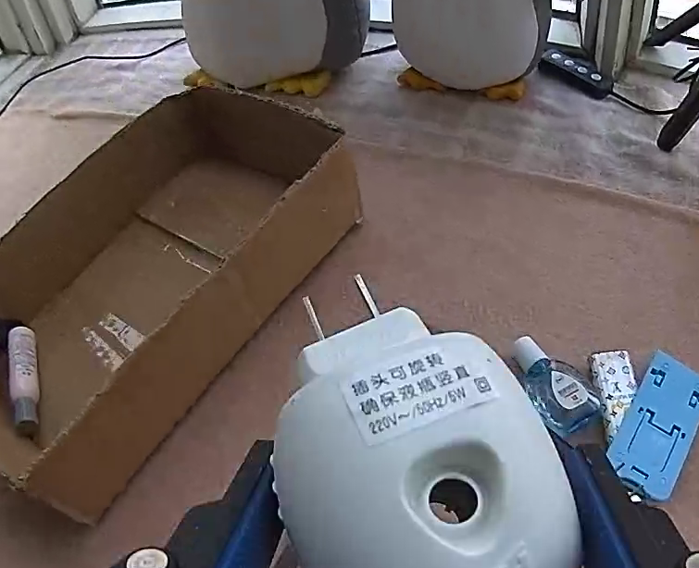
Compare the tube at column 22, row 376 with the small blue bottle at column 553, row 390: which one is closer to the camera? The small blue bottle
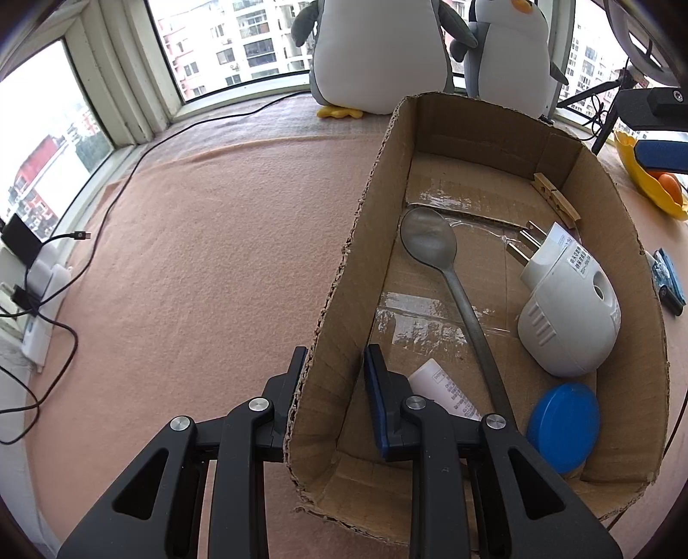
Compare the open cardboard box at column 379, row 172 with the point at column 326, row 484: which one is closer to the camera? The point at column 326, row 484
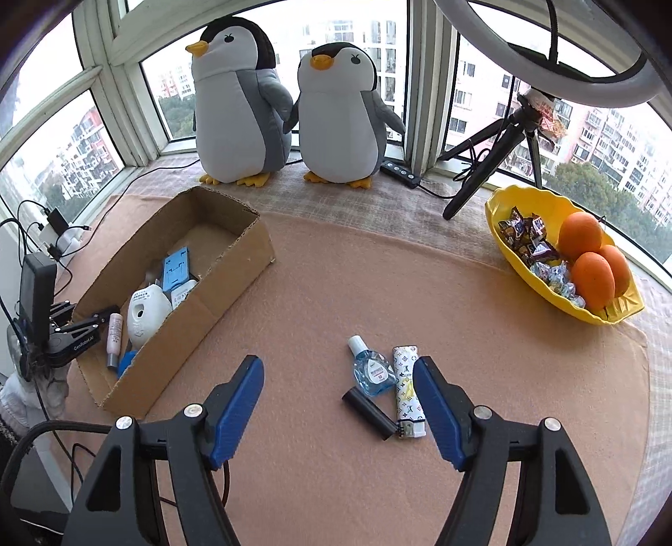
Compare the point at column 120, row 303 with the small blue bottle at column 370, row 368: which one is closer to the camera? The small blue bottle at column 370, row 368
